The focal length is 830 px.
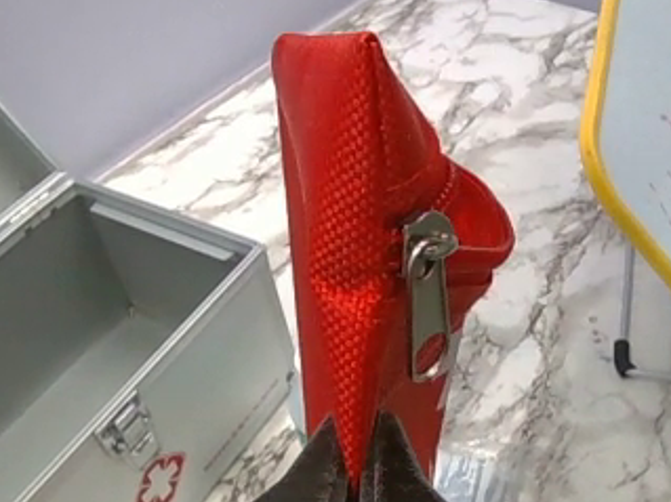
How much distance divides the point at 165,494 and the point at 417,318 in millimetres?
379

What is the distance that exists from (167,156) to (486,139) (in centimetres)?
28.7

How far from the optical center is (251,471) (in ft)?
1.649

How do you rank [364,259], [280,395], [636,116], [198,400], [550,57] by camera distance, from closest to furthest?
[364,259] < [636,116] < [198,400] < [280,395] < [550,57]

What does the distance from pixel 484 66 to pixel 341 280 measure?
28.92 inches

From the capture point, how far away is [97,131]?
758mm

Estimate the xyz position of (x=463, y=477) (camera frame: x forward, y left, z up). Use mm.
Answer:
(458, -73, -130)

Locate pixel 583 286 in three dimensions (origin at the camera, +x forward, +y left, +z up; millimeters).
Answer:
(573, -176, -25)

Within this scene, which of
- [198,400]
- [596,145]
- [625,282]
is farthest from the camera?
[625,282]

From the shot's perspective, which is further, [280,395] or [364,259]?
[280,395]

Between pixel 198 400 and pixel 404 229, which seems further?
pixel 198 400

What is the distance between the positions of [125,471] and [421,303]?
344mm

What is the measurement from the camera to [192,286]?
1.759ft

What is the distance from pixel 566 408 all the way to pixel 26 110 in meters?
0.488

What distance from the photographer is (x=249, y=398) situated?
19.78 inches

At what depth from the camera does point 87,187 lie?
0.544 metres

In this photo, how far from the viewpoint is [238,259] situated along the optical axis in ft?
1.586

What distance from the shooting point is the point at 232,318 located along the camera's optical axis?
46.3 cm

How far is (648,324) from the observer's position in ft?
1.769

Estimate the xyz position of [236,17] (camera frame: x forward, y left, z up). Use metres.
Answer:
(0.835, 0.094, 0.225)

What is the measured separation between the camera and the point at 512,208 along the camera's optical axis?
647mm

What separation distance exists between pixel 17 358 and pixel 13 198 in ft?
0.342

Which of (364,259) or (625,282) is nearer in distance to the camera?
(364,259)
